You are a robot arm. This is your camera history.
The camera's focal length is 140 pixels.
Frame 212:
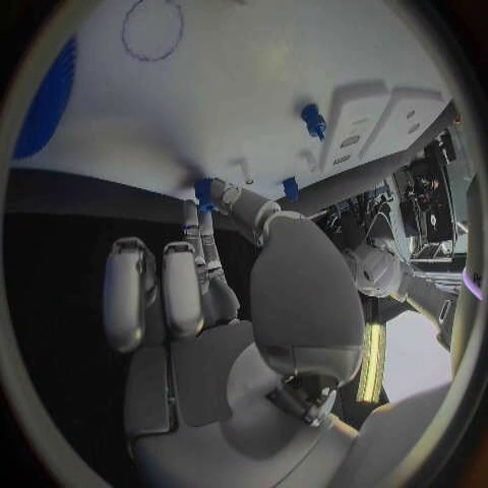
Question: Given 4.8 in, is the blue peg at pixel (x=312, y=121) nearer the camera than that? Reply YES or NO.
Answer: YES.

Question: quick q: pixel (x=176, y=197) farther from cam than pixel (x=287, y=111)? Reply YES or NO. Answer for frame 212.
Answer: YES.

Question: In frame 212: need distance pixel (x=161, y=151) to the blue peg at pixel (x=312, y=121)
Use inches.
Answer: 4.4 in.

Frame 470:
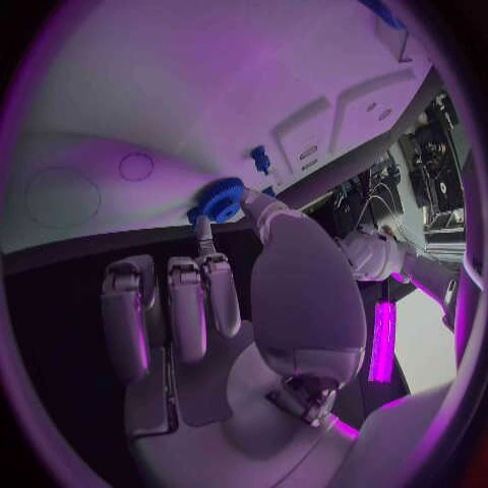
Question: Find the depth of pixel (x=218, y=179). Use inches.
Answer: 5.6 in.

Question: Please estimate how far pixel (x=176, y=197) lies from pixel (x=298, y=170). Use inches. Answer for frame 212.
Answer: 6.4 in.

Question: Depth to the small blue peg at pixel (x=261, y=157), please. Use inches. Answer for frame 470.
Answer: 4.6 in.

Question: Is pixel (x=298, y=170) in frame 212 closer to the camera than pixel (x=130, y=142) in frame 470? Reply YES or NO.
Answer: NO.

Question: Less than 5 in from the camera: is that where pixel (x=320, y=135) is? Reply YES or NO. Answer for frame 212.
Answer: YES.

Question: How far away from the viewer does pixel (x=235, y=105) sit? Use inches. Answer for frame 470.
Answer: 2.6 in.

